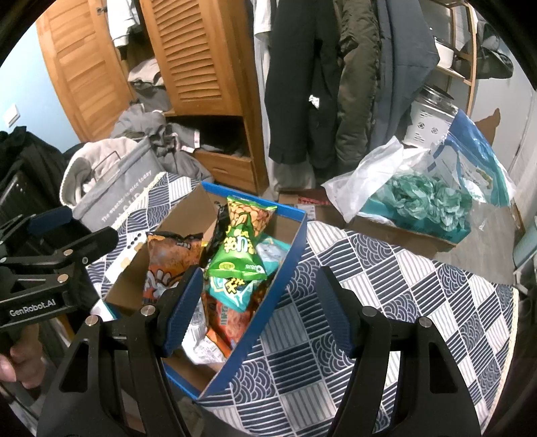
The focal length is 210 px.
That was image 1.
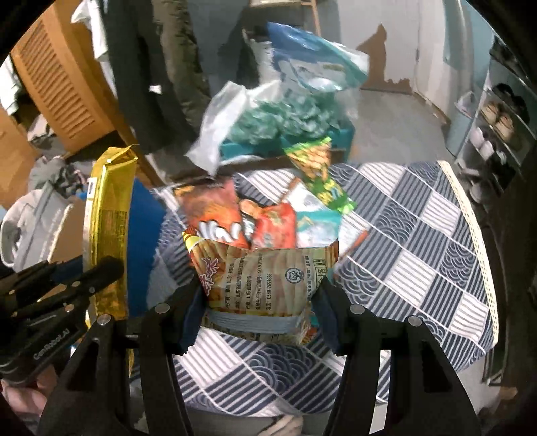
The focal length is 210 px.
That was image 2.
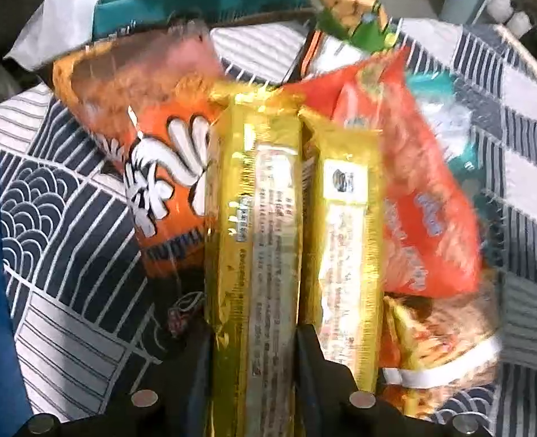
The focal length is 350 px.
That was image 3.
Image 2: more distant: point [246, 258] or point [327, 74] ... point [327, 74]
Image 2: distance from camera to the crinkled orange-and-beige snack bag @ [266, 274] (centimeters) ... 10
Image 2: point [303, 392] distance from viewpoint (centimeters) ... 18
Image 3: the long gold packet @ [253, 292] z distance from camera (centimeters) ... 11
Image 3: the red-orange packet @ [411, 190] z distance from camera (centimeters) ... 16
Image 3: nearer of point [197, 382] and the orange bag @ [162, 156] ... point [197, 382]
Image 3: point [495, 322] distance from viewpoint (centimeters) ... 14
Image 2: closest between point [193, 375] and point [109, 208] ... point [109, 208]
